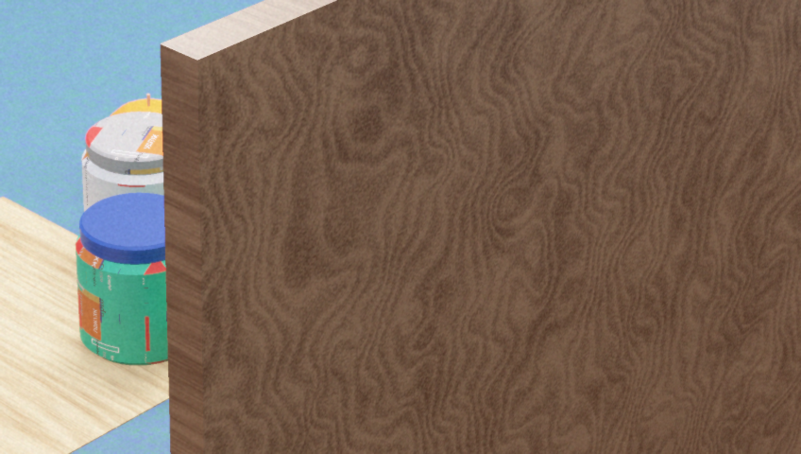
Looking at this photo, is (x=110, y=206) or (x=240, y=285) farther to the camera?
(x=110, y=206)

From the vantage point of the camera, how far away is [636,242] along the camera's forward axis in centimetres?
112.8

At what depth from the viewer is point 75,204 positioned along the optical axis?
5.965 ft

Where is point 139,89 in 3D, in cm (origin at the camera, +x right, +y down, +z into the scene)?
(-23.6, -12.4, 200.6)

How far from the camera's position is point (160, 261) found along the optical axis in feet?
5.161

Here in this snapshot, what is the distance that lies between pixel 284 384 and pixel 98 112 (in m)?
1.065

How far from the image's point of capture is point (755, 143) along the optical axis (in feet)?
3.908

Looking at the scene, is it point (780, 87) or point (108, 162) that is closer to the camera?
point (780, 87)

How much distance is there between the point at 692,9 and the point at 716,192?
126 mm

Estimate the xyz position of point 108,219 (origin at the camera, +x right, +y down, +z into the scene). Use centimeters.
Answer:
(-21.0, -0.5, 159.3)

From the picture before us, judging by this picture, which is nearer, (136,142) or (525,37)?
(525,37)

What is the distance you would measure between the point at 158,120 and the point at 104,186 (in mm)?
76

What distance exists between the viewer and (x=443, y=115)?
95.6cm

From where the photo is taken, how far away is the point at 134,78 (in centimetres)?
202.4

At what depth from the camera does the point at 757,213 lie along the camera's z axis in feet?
4.010

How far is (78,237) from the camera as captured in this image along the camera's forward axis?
5.268 ft

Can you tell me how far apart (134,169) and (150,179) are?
0.047 ft
